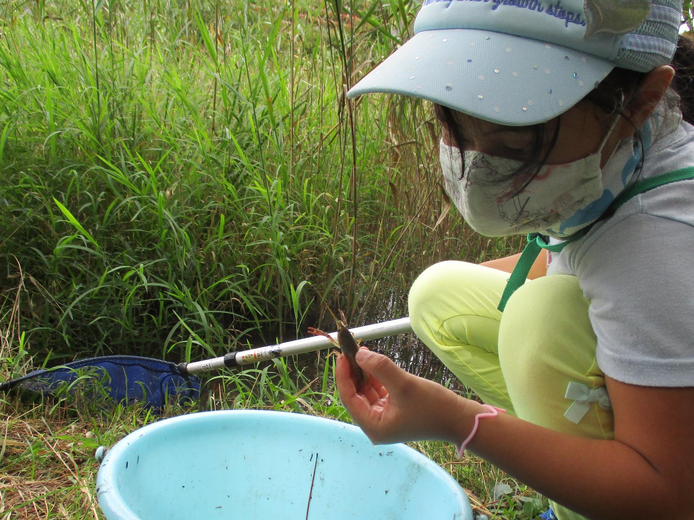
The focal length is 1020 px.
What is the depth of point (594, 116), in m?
0.803
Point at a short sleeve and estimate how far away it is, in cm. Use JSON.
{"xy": [657, 300], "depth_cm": 75.6}
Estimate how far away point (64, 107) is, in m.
1.638
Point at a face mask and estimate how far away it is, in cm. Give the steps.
Pixel: (540, 195)
Edges: (449, 197), (626, 183)
Size in pixels = sqrt((626 - 449)^2 + (197 - 183)^2) = 178 px
True size: about 14.6 cm
Distance from the camera = focal length * true size / size in pixels = 1020 * 14.6 / 178 = 83.7 cm
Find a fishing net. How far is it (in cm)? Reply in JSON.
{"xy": [111, 381], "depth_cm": 137.9}
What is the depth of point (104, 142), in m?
1.616
